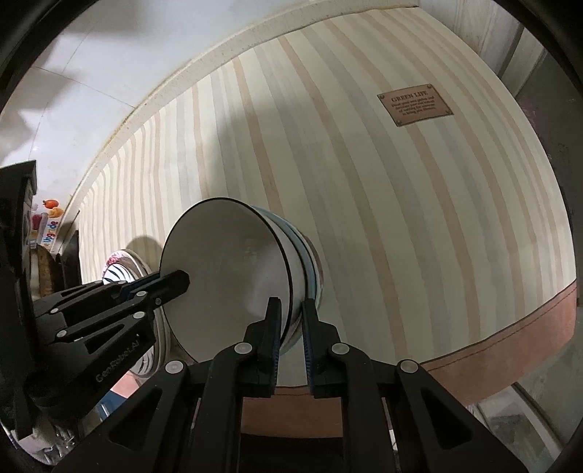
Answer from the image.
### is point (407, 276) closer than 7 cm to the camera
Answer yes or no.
no

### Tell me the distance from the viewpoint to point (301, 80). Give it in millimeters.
roughly 218 mm

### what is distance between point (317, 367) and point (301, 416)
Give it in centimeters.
roughly 20.4 cm

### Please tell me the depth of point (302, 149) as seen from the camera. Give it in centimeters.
roughly 21.5 cm

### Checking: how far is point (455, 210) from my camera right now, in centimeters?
roughly 16.3 cm

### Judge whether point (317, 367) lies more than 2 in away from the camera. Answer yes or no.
yes

